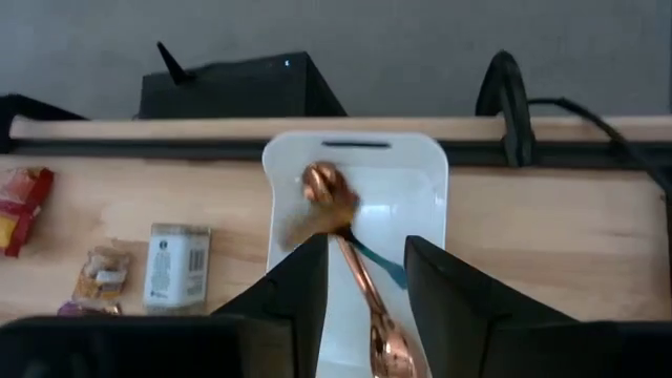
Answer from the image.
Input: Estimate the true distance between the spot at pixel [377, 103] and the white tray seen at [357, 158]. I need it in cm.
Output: Approx. 100.7cm
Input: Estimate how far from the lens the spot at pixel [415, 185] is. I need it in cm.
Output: Approx. 30.8cm
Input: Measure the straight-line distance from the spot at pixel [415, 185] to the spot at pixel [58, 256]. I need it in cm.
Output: Approx. 43.0cm
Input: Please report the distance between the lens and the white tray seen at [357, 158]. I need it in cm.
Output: Approx. 29.3cm
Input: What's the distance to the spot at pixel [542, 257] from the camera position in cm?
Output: Approx. 27.8cm
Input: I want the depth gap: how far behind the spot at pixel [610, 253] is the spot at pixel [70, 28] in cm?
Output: Approx. 148.2cm
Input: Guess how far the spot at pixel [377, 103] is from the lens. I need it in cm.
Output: Approx. 124.7cm
